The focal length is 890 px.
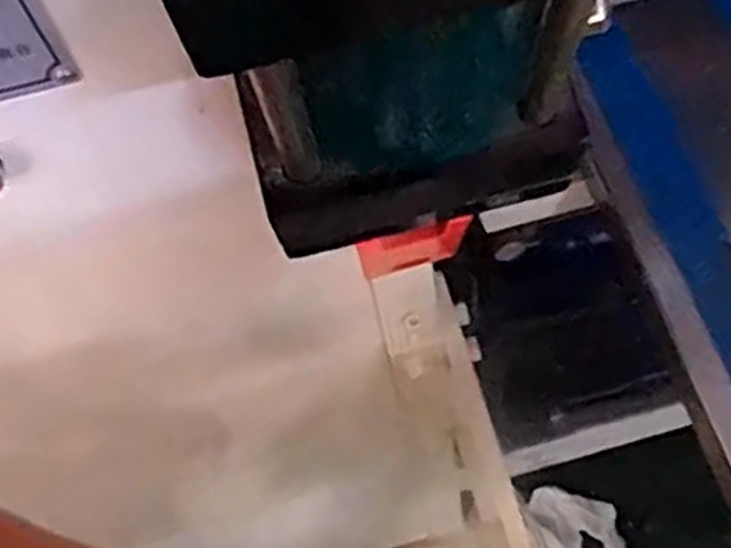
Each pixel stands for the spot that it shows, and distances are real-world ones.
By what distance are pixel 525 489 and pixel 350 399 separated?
0.672 m

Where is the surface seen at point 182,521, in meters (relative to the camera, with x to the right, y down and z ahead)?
(-0.206, 0.280, 1.023)

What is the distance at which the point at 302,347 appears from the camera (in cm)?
74.1

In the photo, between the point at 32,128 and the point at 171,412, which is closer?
the point at 32,128

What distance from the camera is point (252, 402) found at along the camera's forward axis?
0.817 m

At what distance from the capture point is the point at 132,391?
0.761 m

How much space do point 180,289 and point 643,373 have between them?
804 mm

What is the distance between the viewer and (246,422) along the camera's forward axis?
0.846 m

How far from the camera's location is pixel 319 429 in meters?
0.897

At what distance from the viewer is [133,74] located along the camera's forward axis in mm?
459

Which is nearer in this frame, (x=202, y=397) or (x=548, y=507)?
(x=202, y=397)

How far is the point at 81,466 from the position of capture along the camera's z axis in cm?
84.4

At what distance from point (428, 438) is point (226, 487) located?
0.225 m

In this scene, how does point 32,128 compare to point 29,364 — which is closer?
point 32,128

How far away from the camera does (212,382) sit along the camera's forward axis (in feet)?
2.537

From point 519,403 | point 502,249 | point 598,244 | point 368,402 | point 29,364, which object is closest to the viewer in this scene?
point 29,364

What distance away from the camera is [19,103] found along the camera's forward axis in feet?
1.507

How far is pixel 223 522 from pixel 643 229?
2.028ft

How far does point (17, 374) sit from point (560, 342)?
2.360 feet

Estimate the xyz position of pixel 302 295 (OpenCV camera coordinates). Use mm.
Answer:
(-46, 16, 667)

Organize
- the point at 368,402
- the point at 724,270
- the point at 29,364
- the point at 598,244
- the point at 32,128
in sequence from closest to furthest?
the point at 32,128
the point at 29,364
the point at 724,270
the point at 368,402
the point at 598,244

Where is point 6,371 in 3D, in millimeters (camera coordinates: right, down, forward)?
(-266, 73, 687)

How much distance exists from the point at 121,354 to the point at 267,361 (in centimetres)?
11.7
